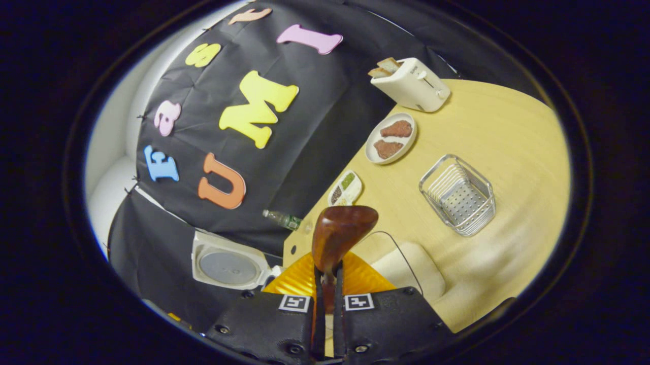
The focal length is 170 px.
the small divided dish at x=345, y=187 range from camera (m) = 0.56
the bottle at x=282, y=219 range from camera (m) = 0.62
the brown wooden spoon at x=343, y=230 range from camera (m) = 0.08
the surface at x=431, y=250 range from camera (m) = 0.21
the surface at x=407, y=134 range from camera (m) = 0.39
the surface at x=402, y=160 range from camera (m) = 0.39
